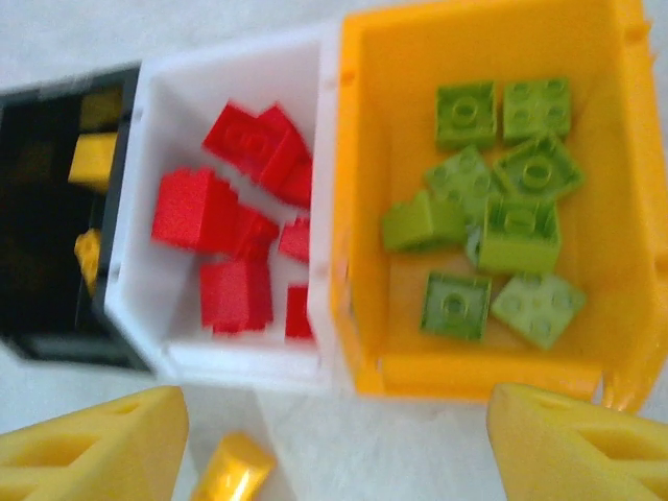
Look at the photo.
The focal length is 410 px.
Give me the depth of the orange-yellow bin at x=360, y=209. (Unit: mm) Reply in plain English. -> The depth of the orange-yellow bin at x=360, y=209 is 180 mm.
Estimate the camera's range to the spot at x=657, y=244. (Unit: mm) Reply in plain English. -> The camera is separated from the spot at x=657, y=244 by 136 mm.
Say the depth of the spot at x=403, y=60. (Unit: mm) Reply in plain English. -> The depth of the spot at x=403, y=60 is 205 mm.
How far away does the spot at x=490, y=373 sit from the point where this was shot? (Unit: mm) Reply in plain English. -> The spot at x=490, y=373 sits 177 mm from the camera.
How long would a straight line from the orange-yellow bin at x=360, y=209 to the spot at x=490, y=373 be? (Unit: mm) Reply in plain English. -> The segment joining the orange-yellow bin at x=360, y=209 and the spot at x=490, y=373 has a length of 91 mm.
What's the depth of the spot at x=352, y=484 in this frame? (Unit: mm) Reply in plain English. -> The spot at x=352, y=484 sits 228 mm from the camera.
